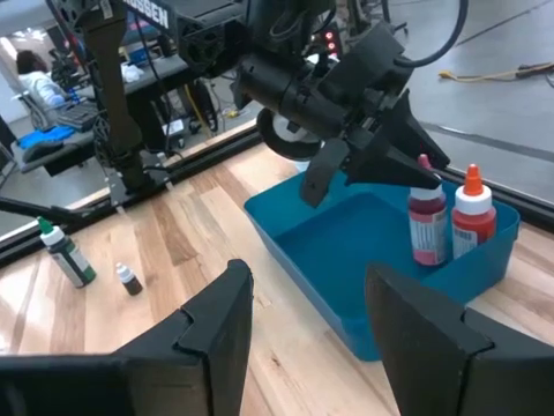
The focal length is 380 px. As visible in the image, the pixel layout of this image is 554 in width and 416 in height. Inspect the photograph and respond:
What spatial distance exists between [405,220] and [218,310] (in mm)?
432

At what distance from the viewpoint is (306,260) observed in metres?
0.464

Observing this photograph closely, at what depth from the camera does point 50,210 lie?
28.37 inches

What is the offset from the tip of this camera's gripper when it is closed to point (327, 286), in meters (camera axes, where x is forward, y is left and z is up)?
(0.309, -0.046, -0.067)

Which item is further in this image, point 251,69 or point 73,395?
point 251,69

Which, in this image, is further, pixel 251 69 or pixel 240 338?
pixel 251 69

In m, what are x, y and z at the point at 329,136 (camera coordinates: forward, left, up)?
(0.345, -0.048, 0.065)

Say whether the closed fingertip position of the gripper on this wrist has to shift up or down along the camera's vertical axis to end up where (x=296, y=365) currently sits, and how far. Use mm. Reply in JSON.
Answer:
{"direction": "down", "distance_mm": 126}

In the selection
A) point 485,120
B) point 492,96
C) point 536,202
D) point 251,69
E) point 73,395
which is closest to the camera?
point 73,395

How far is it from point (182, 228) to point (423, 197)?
1.312 ft

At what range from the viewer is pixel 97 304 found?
51.6cm

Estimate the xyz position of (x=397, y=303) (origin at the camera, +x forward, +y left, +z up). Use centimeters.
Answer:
(8.4, -2.7, -2.1)

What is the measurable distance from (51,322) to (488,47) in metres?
4.393

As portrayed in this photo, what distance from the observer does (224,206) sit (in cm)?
64.3

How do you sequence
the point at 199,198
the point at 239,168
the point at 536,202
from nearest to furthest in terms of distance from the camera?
the point at 536,202 → the point at 199,198 → the point at 239,168

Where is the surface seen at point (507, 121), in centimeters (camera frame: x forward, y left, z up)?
(250.6, -153.4, 57.3)

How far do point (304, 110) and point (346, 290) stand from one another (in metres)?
0.194

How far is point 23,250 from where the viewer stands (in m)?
0.713

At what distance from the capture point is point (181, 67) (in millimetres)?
1317

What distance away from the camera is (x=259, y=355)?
36.6cm

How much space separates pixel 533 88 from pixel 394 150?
313.7cm

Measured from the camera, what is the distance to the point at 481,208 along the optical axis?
1.033ft

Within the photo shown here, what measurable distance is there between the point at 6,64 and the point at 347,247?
500.4cm

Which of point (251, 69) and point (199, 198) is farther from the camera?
point (199, 198)

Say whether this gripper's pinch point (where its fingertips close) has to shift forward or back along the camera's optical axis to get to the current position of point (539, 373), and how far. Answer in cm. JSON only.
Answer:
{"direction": "back", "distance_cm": 6.4}

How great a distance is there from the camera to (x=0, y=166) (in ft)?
14.273

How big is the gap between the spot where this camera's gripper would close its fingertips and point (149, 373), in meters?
0.073
